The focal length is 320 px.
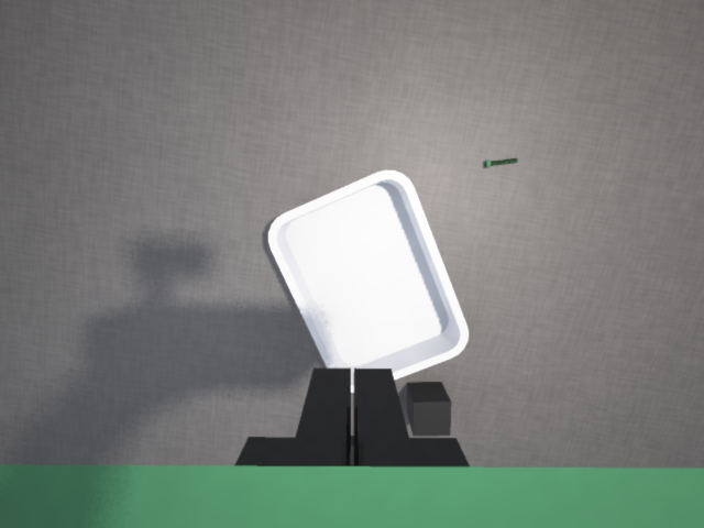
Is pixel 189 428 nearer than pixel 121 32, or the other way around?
pixel 121 32

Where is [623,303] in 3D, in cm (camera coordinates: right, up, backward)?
(30.2, -4.3, -35.7)

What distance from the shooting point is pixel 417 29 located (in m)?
0.310

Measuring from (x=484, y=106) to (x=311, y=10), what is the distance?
0.192m

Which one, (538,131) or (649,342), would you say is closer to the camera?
(538,131)

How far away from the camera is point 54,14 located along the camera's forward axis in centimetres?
31.2

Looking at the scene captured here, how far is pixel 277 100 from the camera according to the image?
1.061 ft

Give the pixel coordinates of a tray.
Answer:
[370, 277]

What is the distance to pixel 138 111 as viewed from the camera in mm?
327

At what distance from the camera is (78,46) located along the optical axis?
1.038 ft

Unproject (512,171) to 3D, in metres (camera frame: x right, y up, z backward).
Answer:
(0.166, 0.097, -0.333)

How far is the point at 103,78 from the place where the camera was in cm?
32.1

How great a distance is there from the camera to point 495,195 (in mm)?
338

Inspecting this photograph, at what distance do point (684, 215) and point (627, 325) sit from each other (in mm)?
129

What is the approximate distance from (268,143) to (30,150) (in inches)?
9.84

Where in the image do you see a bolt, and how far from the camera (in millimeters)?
(499,162), 326 millimeters

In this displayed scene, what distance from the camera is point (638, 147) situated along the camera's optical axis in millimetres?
328

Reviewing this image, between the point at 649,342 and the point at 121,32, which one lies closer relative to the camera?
the point at 121,32

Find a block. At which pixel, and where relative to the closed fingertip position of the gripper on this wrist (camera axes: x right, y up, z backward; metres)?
[428,408], offset (0.081, -0.104, -0.222)

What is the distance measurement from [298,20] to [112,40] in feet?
0.604
